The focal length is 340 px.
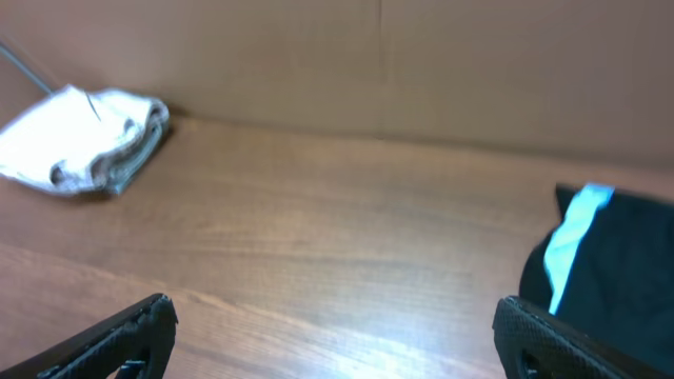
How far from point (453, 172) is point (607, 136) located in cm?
24.5

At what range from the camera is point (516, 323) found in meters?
0.084

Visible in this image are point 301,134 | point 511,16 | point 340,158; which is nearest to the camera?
point 511,16

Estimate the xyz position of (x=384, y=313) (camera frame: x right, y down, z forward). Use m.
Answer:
(0.073, 0.179, 0.487)

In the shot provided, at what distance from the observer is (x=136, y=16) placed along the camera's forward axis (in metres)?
0.582

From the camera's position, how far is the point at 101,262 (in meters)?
0.586

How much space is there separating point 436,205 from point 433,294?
0.508 feet

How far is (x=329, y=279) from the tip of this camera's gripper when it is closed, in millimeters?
444

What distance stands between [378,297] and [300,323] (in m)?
0.119

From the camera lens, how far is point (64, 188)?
60.8 cm

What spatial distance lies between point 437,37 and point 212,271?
0.493 m

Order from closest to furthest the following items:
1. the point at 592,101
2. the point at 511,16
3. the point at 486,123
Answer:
the point at 511,16
the point at 592,101
the point at 486,123

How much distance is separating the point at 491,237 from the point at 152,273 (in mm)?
554

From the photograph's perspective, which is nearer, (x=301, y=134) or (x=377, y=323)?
(x=377, y=323)

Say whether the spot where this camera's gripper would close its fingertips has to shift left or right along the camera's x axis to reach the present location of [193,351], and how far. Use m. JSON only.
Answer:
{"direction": "left", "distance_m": 0.200}

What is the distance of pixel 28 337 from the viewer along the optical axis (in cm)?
52.0

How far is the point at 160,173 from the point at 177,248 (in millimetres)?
196

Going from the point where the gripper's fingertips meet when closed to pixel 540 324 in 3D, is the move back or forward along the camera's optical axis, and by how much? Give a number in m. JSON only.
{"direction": "back", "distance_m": 0.020}

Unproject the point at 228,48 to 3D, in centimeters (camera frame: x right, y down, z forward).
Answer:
(-18.4, -24.1, 59.0)

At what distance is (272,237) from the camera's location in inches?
22.84

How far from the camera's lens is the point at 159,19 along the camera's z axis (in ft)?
1.877

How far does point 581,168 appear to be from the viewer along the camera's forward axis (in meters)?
0.593

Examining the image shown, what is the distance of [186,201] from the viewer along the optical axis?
2.118 ft

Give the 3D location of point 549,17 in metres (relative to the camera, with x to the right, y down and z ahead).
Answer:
(0.265, -0.210, 0.416)

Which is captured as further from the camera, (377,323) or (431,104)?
(431,104)

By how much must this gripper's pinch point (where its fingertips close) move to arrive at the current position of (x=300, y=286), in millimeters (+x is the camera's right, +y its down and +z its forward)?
(-51, 117, 429)

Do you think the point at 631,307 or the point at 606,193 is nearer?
the point at 631,307
